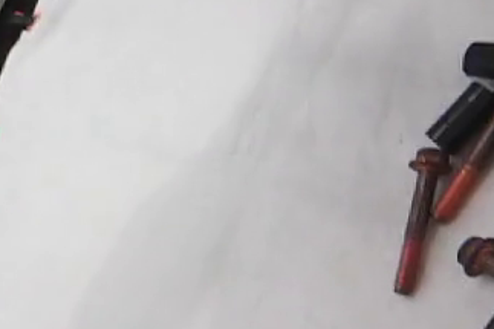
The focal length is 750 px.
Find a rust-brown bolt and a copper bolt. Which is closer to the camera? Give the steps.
Rust-brown bolt: at (430, 162), depth ≈ 36.8 cm
Copper bolt: at (477, 256), depth ≈ 33.1 cm
Depths: 33.1 < 36.8
Closer: copper bolt
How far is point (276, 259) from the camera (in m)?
0.429
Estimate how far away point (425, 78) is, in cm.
39.6
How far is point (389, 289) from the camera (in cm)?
37.0
